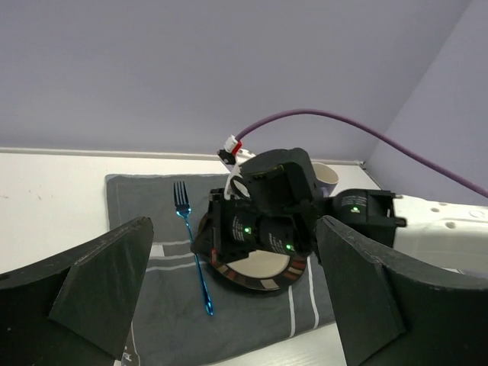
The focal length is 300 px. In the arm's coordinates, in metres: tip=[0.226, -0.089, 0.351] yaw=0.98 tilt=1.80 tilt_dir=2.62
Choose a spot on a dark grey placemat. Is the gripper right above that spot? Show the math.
Dark grey placemat: at (173, 332)
Where the gripper would land: below the image
Gap right in the image ≈ -0.006 m
Gap up in the image ≈ 0.106 m
Image right, in the arm's axes = (cos(yaw), sin(yaw)) = (cos(0.98), sin(0.98)) = (0.557, 0.830)
Image up, in the arm's axes = (-sin(yaw), cos(yaw)) = (-0.830, 0.557)
Move = gap right · image right + gap up · image up = -0.006 · (0.557, 0.830) + 0.106 · (-0.830, 0.557) = (-0.091, 0.054) m
New position = tip + move = (0.226, -0.089) + (-0.091, 0.054) = (0.135, -0.035) m
Length of the move = √((-0.091)² + 0.054²) = 0.106 m
Lined up (within 0.02 m)? 0.106 ≥ 0.02, so no
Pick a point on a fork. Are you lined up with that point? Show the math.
Fork: at (184, 207)
Where the gripper would land: below the image
Gap right in the image ≈ -0.031 m
Gap up in the image ≈ 0.266 m
Image right, in the arm's axes = (cos(yaw), sin(yaw)) = (cos(0.98), sin(0.98)) = (0.557, 0.830)
Image up, in the arm's axes = (-sin(yaw), cos(yaw)) = (-0.830, 0.557)
Move = gap right · image right + gap up · image up = -0.031 · (0.557, 0.830) + 0.266 · (-0.830, 0.557) = (-0.238, 0.122) m
New position = tip + move = (0.226, -0.089) + (-0.238, 0.122) = (-0.012, 0.033) m
Length of the move = √((-0.238)² + 0.122²) = 0.267 m
Lined up (within 0.02 m)? 0.267 ≥ 0.02, so no
